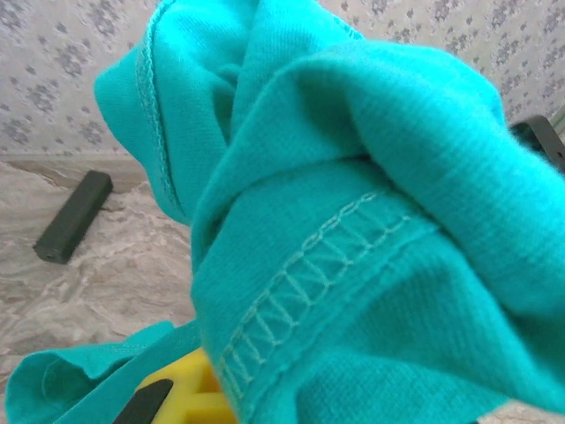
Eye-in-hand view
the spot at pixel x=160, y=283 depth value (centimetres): 48.1
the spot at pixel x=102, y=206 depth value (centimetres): 55.0
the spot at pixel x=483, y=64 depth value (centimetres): 66.0
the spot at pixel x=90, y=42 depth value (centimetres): 49.8
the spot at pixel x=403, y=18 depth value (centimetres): 56.1
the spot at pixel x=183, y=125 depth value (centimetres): 8.3
